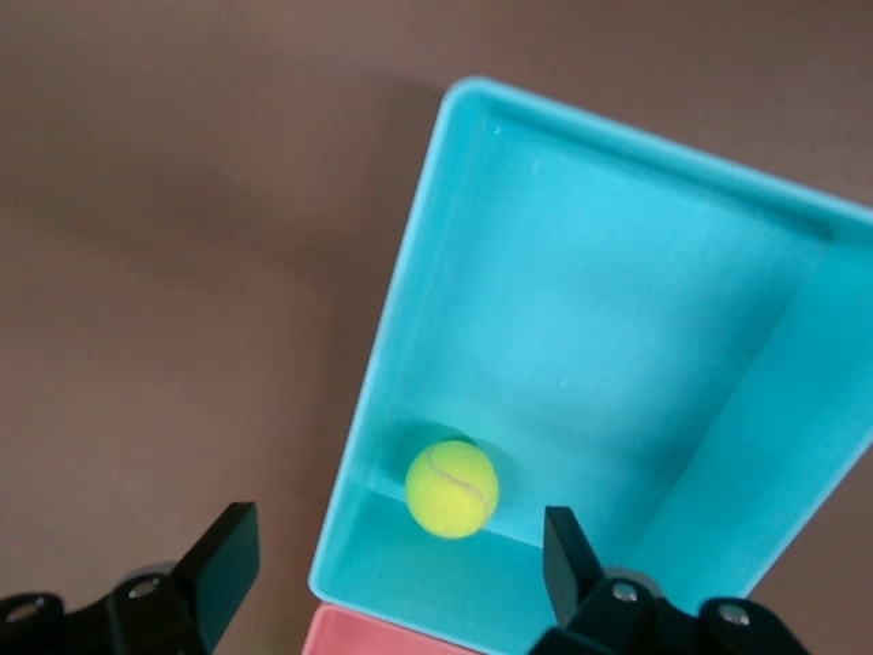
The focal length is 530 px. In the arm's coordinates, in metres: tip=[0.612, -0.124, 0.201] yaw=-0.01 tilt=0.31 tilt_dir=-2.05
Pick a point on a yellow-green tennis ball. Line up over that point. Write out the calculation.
Yellow-green tennis ball: pixel (453, 490)
Going straight down, the gripper lands at: (463, 305)
Error right in the picture: about 0.001 m
Error up in the picture: about -0.104 m
Picture right, in the arm's axes = (cos(yaw), sin(yaw)) = (cos(-0.01), sin(-0.01)) = (1.000, -0.010)
Picture up, in the arm's axes = (-sin(yaw), cos(yaw)) = (0.010, 1.000)
Move = error right * picture right + error up * picture up = 0.001 * (1.000, -0.010) + (-0.104) * (0.010, 1.000) = (0.000, -0.104) m
New position = tip + move = (0.612, -0.124) + (0.000, -0.104) = (0.612, -0.228) m
Length of the move = sqrt(0.000^2 + (-0.104)^2) = 0.104 m
Lined up already (within 0.02 m)? 0.104 >= 0.02, so no
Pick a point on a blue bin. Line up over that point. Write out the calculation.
Blue bin: pixel (634, 313)
Going straight down, the gripper lands at: (463, 305)
Error right in the picture: about 0.109 m
Error up in the picture: about 0.000 m
Picture right, in the arm's axes = (cos(yaw), sin(yaw)) = (cos(-0.01), sin(-0.01)) = (1.000, -0.010)
Picture up, in the arm's axes = (-sin(yaw), cos(yaw)) = (0.010, 1.000)
Move = error right * picture right + error up * picture up = 0.109 * (1.000, -0.010) + 0.000 * (0.010, 1.000) = (0.109, -0.001) m
New position = tip + move = (0.612, -0.124) + (0.109, -0.001) = (0.721, -0.125) m
Length of the move = sqrt(0.109^2 + (-0.001)^2) = 0.109 m
Lined up already (within 0.02 m)? 0.109 >= 0.02, so no
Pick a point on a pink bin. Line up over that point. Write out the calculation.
Pink bin: pixel (341, 631)
Going straight down, the gripper lands at: (463, 305)
Error right in the picture: about -0.107 m
Error up in the picture: about -0.319 m
Picture right, in the arm's axes = (cos(yaw), sin(yaw)) = (cos(-0.01), sin(-0.01)) = (1.000, -0.010)
Picture up, in the arm's axes = (-sin(yaw), cos(yaw)) = (0.010, 1.000)
Move = error right * picture right + error up * picture up = -0.107 * (1.000, -0.010) + (-0.319) * (0.010, 1.000) = (-0.110, -0.318) m
New position = tip + move = (0.612, -0.124) + (-0.110, -0.318) = (0.502, -0.442) m
Length of the move = sqrt((-0.110)^2 + (-0.318)^2) = 0.336 m
Lined up already (within 0.02 m)? 0.336 >= 0.02, so no
